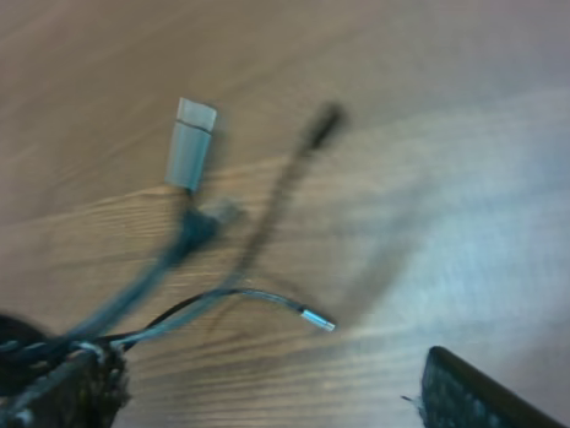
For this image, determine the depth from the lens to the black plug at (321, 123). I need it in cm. 36.9 cm
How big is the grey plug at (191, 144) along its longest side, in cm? 9.7 cm
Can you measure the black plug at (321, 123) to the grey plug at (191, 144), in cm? 15.6 cm
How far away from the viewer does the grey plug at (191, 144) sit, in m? 0.444 m
